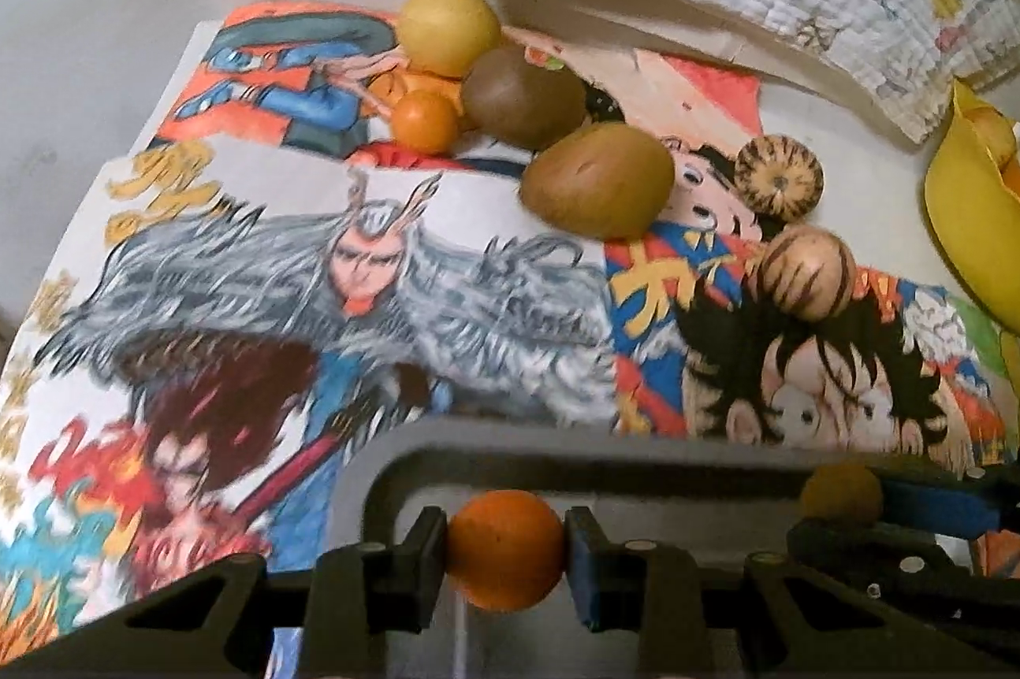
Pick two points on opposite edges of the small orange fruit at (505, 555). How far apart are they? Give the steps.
Physical size ≈ 3.2 cm
Endpoints: (505, 490), (505, 611)
Size in pixels = 611 - 490 = 121 px
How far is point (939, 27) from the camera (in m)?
0.260
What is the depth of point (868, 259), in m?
0.323
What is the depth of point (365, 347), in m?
0.220
